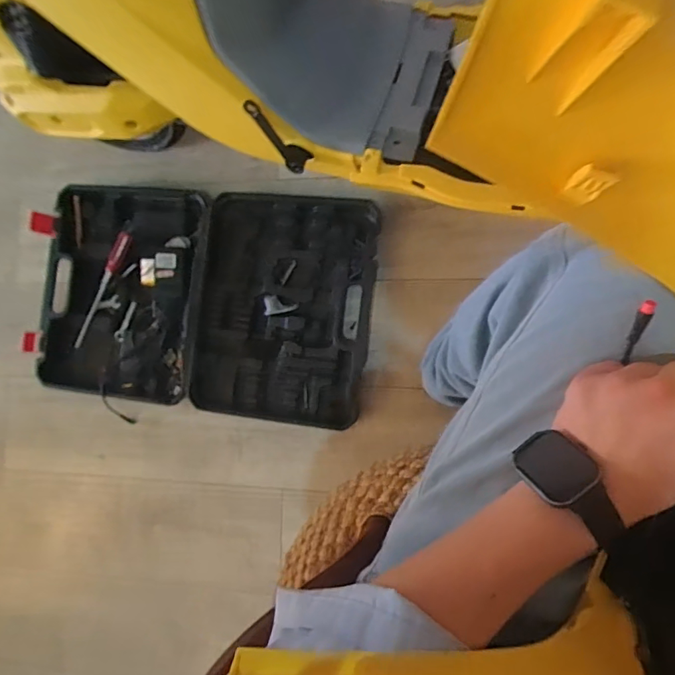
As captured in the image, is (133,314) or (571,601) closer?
(571,601)

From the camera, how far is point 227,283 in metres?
0.891

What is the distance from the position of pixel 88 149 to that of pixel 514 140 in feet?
3.188

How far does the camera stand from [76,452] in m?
0.867

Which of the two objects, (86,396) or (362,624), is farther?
(86,396)

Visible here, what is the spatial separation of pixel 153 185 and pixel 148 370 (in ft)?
1.164

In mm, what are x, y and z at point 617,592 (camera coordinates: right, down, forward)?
(199, 181, 336)

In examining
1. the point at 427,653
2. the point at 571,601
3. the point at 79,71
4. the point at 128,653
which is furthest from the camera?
the point at 128,653

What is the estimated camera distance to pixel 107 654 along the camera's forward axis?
1.044 metres

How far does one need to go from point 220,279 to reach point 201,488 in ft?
1.300

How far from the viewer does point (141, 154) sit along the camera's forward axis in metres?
0.930

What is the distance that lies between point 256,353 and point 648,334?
2.178 ft

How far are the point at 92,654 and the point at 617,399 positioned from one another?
47.30 inches

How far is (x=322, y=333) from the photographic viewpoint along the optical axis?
864 mm

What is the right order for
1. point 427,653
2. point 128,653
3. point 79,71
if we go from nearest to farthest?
point 427,653 → point 79,71 → point 128,653

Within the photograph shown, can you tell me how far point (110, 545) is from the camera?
950 mm

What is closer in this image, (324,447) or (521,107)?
(521,107)

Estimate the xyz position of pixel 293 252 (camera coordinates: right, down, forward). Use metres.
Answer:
(-0.080, -0.156, 0.883)

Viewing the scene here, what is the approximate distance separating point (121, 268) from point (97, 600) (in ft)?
2.281

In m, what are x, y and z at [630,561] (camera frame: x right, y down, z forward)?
(0.203, 0.155, 0.327)

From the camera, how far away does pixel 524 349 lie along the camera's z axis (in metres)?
0.373

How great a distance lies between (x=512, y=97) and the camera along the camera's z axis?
0.176 m

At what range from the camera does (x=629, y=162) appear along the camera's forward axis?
199mm
